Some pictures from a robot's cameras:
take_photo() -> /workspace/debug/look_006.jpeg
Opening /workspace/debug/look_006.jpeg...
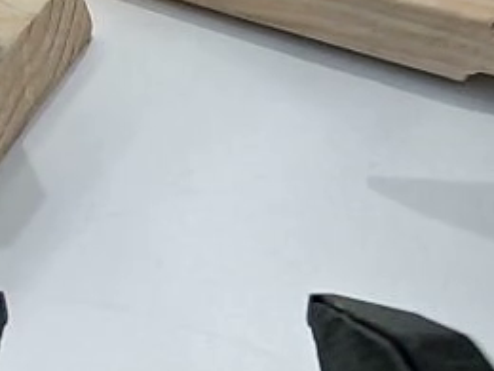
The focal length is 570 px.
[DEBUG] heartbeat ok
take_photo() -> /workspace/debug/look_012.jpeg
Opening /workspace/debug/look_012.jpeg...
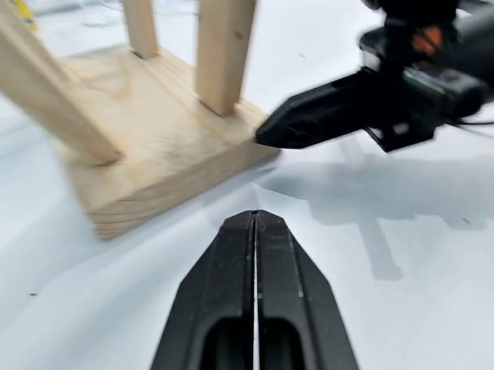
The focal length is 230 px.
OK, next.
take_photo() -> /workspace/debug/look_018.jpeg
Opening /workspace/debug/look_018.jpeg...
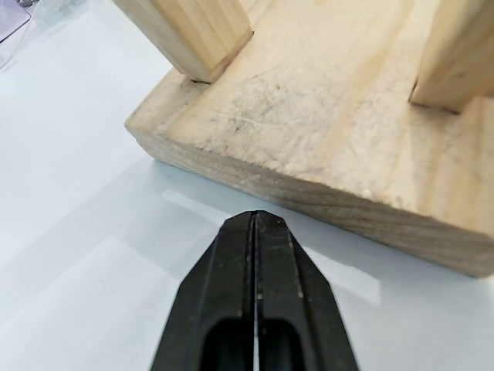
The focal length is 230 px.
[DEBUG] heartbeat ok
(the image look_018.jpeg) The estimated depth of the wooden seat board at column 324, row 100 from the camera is 88mm.
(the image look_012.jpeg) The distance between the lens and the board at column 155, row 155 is 148mm.
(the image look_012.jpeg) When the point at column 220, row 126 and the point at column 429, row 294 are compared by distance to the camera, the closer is the point at column 429, row 294.
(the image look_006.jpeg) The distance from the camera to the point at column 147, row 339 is 128mm.
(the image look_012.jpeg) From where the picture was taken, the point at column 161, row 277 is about 119mm away.
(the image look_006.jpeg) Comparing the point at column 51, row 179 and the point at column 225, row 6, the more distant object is the point at column 225, row 6.
